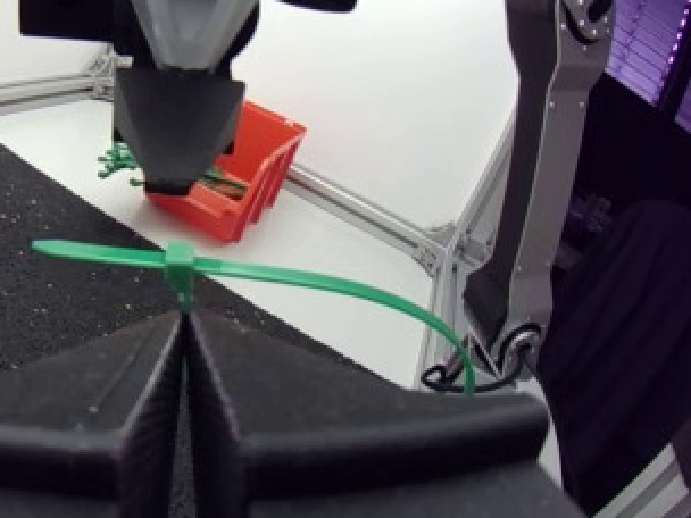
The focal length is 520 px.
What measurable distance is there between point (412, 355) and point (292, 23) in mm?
546

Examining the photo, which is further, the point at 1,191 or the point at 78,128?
the point at 78,128

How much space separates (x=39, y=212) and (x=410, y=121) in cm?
56.9

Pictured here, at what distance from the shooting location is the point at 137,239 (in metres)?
0.51

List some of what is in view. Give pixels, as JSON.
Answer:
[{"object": "red box", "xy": [262, 162]}, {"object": "tie", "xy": [319, 282]}]

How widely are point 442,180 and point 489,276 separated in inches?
16.94

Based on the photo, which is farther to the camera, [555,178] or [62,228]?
[62,228]

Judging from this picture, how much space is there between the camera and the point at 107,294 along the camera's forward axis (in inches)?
16.71

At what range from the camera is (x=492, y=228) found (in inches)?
31.77

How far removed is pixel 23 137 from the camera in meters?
0.59

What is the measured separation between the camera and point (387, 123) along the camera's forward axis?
2.674 feet

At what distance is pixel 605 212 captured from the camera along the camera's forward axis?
5.609 ft

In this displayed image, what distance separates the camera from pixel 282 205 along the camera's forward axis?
78.9 cm

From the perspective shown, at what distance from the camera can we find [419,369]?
576mm

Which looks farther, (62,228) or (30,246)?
(62,228)

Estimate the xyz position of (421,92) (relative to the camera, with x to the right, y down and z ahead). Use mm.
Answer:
(130, -255, 784)

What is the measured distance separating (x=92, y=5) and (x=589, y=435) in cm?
125.1

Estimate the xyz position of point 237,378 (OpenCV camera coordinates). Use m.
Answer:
(-0.013, 0.015, 0.064)
